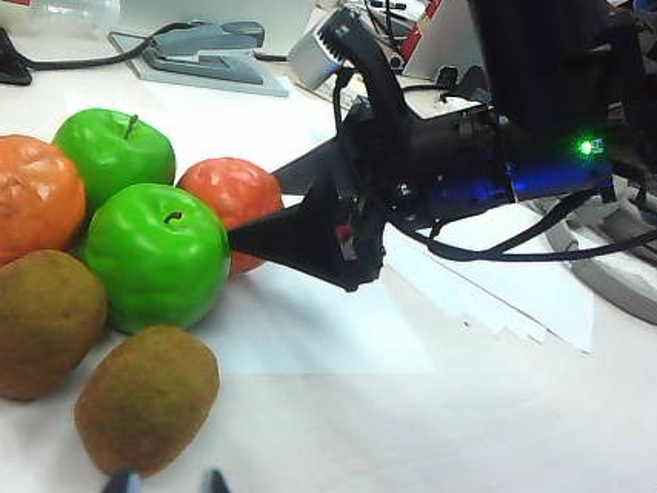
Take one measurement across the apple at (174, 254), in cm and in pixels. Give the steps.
True size ≈ 7.4 cm
Endpoints: (85, 262), (228, 250)
Apparent size = √((228 − 85)² + (262 − 250)²) = 144 px
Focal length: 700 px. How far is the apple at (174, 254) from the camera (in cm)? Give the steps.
Depth = focal length × true size / apparent size = 700 × 7.4 / 144 = 36.0 cm
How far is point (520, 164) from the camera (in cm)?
35.0
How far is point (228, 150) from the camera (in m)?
0.604
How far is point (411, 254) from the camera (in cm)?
56.9
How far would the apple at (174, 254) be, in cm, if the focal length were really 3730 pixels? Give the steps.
Depth = focal length × true size / apparent size = 3730 × 7.4 / 144 = 191.7 cm
